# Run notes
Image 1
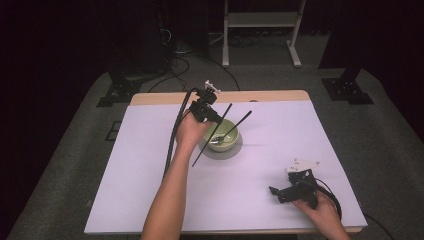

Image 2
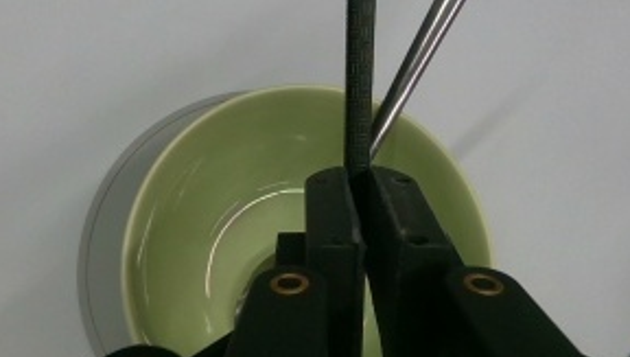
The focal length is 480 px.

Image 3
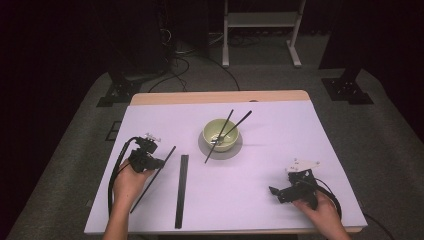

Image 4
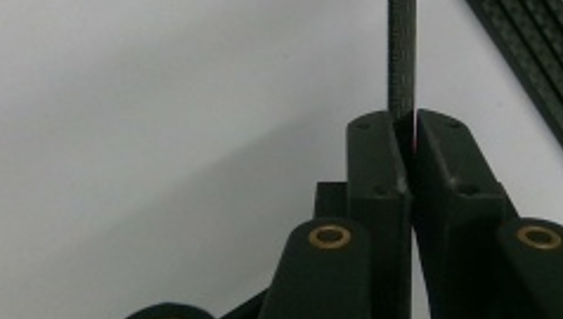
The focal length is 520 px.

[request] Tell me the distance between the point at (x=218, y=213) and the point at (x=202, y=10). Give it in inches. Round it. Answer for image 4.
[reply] ~2 in.
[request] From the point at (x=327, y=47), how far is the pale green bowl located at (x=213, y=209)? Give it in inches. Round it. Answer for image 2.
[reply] ~4 in.
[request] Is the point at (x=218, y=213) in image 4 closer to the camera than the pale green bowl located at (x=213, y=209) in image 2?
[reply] Yes.
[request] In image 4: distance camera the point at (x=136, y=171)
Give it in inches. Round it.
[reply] ~6 in.
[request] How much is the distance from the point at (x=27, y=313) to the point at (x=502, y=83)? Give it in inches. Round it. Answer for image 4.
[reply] ~6 in.
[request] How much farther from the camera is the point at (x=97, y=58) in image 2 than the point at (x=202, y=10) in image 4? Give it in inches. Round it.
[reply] 3 in.
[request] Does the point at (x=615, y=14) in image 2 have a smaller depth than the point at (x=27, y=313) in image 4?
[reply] No.
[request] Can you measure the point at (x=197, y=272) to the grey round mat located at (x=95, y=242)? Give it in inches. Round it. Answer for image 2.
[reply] ~2 in.
